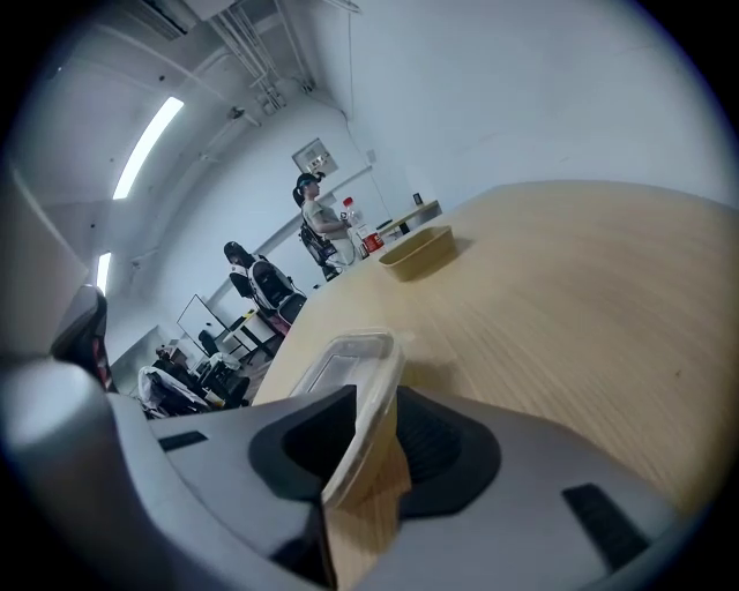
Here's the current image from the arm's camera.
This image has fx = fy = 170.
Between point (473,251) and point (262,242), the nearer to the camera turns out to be point (473,251).
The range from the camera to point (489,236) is 0.318 m.
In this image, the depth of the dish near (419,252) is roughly 0.334 m.
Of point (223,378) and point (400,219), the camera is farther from point (223,378).
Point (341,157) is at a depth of 2.023 m.
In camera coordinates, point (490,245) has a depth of 0.289 m.
